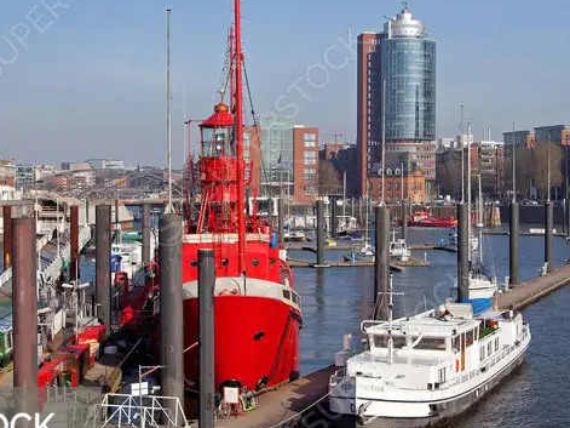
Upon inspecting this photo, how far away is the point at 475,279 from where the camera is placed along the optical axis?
203ft

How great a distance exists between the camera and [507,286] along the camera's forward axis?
72.7 m

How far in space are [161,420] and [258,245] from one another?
7497 millimetres

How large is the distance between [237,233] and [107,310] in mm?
12666

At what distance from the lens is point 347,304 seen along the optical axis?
6656cm

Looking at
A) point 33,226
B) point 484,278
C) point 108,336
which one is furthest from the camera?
point 484,278

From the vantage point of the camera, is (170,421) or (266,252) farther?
(266,252)

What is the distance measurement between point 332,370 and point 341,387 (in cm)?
586

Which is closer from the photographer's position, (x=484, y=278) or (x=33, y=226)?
(x=33, y=226)

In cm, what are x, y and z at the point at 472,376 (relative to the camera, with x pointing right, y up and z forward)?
(680, -588, 3548)

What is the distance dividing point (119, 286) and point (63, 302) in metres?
11.2

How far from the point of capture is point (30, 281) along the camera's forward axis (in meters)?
25.3

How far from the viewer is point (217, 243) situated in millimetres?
35097

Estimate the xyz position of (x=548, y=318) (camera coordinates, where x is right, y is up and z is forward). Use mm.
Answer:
(16116, -6385, 59305)

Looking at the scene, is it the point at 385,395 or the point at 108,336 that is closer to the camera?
the point at 385,395

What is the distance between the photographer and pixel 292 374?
36.7 metres

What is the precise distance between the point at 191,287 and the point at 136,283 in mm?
29693

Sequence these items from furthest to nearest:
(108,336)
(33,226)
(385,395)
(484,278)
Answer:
(484,278) > (108,336) > (385,395) > (33,226)

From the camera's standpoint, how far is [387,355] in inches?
1288

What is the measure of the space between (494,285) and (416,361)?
28.3 m

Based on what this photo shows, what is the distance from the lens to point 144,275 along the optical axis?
59.3m

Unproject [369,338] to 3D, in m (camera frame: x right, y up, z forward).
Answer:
(2.87, -4.19, 33.18)

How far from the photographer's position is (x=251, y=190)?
4368cm
